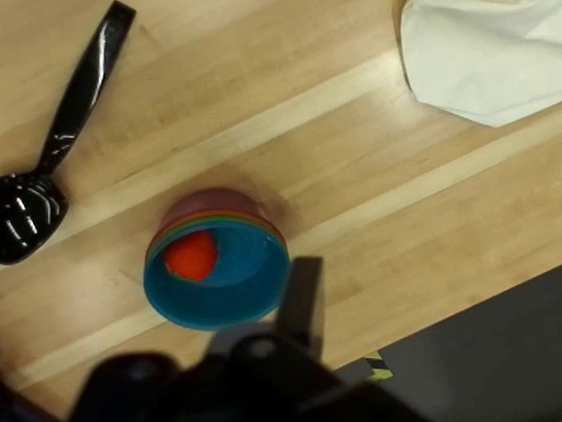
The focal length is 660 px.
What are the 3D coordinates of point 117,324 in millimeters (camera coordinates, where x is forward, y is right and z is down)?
(649, -150, 107)

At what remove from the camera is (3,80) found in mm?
508

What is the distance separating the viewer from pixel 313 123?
1.811 feet

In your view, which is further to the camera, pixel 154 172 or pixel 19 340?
pixel 19 340

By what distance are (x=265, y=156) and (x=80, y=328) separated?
0.24 meters

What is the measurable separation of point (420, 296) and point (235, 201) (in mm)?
246

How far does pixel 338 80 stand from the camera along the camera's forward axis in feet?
1.75

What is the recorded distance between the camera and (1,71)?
19.83 inches

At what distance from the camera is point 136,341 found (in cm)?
66.5

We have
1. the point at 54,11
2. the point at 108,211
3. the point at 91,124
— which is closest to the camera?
the point at 54,11

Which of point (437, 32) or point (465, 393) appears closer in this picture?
point (437, 32)

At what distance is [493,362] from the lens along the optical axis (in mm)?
2328

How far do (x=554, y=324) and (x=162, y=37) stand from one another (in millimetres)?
2129

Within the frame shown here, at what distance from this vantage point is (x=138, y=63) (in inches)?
20.04

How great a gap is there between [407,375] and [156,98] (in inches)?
77.81

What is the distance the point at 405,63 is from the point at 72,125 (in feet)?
0.84

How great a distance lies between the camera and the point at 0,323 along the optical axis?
63.1 cm

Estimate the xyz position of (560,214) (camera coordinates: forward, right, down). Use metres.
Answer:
(0.645, 0.289, 0.003)

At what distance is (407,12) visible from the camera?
0.49 meters

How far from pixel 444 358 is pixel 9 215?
1.97m

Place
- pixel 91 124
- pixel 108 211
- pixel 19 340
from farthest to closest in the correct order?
pixel 19 340 → pixel 108 211 → pixel 91 124

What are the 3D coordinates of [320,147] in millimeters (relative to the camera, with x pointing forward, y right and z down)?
(565, 35, -55)
